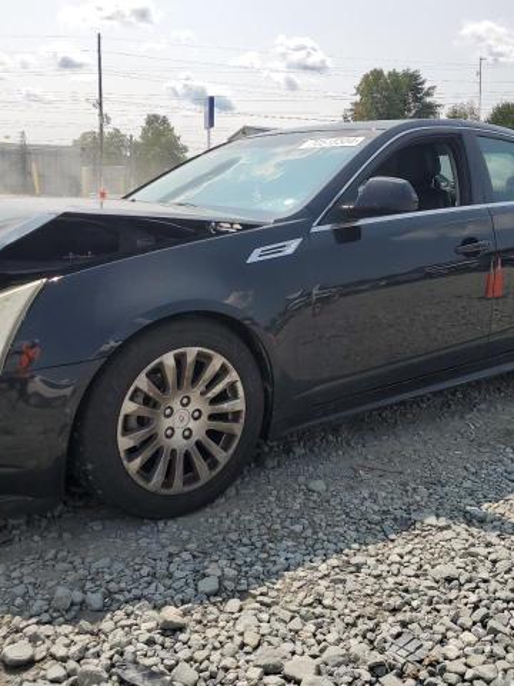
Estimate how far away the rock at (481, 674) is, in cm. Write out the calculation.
Endpoints: (465, 676), (497, 675)
Physical span ≈ 9.4 cm
Apparent span = √((497 − 465)² + (676 − 675)²) = 32 px
Focal length ≈ 720 px
Depth = focal length × physical span ÷ apparent span = 720 × 9.4 ÷ 32 = 211.5 cm
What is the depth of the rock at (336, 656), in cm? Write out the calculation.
Endpoints: (320, 657), (349, 657)
Physical span ≈ 8.6 cm
Apparent span = 349 − 320 = 29 px
Depth = focal length × physical span ÷ apparent span = 720 × 8.6 ÷ 29 = 213.5 cm
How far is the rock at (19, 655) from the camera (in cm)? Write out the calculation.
Endpoints: (0, 654), (34, 654)
Physical span ≈ 10.1 cm
Apparent span = 34 − 0 = 34 px
Depth = focal length × physical span ÷ apparent span = 720 × 10.1 ÷ 34 = 213.9 cm
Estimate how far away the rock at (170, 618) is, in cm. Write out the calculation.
Endpoints: (157, 621), (187, 621)
Physical span ≈ 9.4 cm
Apparent span = 187 − 157 = 30 px
Depth = focal length × physical span ÷ apparent span = 720 × 9.4 ÷ 30 = 225.6 cm
